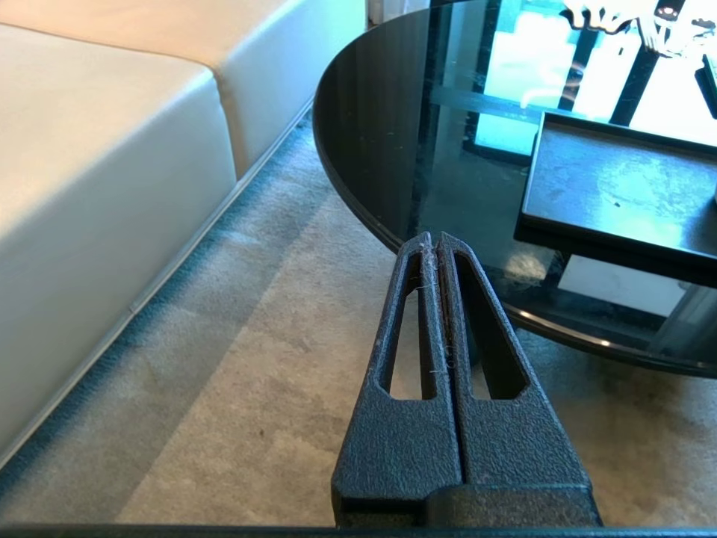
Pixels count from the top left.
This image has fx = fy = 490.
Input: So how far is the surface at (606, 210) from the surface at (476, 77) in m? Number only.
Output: 0.366
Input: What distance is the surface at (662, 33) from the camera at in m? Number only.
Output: 0.956
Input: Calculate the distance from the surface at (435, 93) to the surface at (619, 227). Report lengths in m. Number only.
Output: 0.372
